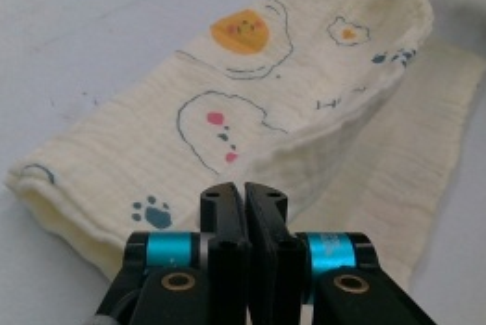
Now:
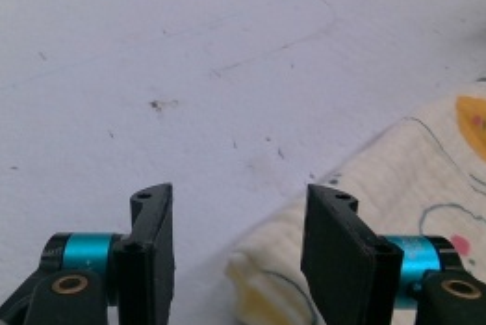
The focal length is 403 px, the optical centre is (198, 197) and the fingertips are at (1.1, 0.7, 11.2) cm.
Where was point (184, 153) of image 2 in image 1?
[3, 118]
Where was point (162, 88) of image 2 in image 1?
out of view
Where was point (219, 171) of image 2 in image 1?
[37, 126]
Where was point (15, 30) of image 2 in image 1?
out of view
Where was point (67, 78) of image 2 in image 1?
out of view
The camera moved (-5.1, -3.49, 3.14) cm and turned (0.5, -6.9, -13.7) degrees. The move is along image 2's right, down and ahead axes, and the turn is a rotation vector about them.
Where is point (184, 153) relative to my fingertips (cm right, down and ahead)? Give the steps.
Match in image 1: (3, 118)
Lens distortion: small
With the camera's turn undone = (3, 118) rotated by (-0.5, 6.9, 13.7) degrees = (82, 89)
Shift in x = 82 - 184 = -102 px
Pixels from centre = 82 - 198 = -116 px
Depth = (focal length × move right - pixels from centre × move ahead) / shift = (403 × (-5.1) - (-116) × 3.14) / (-102) = (-2055.3 - (-364.24)) / (-102) = -1691.06 / (-102) = 16.6 cm
Right of the camera = (x - centre x) × depth / focal length = (184 - 198) × 16.6 / 403 = -0.6 cm
Down from the camera = (y - centre y) × depth / focal length = (153 - 197) × 16.6 / 403 = -1.8 cm
Offset = (right, down, depth) - fingertips = (-0.6, -1.8, 16.6) - (1.1, 0.7, 11.2) = (-1.7, -2.5, 5.4) cm
Would closing now pinch that exact spot? no
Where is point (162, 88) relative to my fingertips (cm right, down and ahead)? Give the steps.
Match in image 1: out of view, so can't triangulate
Estimated depth ≈ 18.7 cm
Right of the camera = (x - centre x) × depth / focal length = (162 - 198) × 18.7 / 403 = -1.7 cm
Down from the camera = (y - centre y) × depth / focal length = (88 - 197) × 18.7 / 403 = -5.1 cm
Offset = (right, down, depth) - fingertips = (-1.7, -5.1, 18.7) - (1.1, 0.7, 11.2) = (-2.8, -5.8, 7.5) cm
Would closing now pinch that exact spot? no
